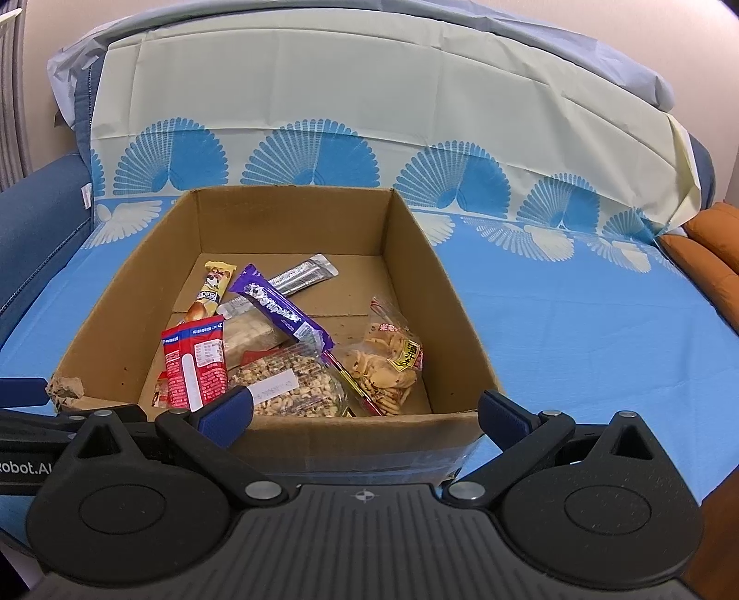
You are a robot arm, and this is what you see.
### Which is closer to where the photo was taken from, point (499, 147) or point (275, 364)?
point (275, 364)

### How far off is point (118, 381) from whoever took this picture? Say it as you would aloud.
twenty-three centimetres

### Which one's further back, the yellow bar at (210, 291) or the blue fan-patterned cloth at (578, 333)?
the blue fan-patterned cloth

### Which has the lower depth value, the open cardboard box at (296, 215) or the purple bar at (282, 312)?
the purple bar

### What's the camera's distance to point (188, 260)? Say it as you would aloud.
forty-one centimetres

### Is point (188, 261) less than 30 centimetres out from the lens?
no

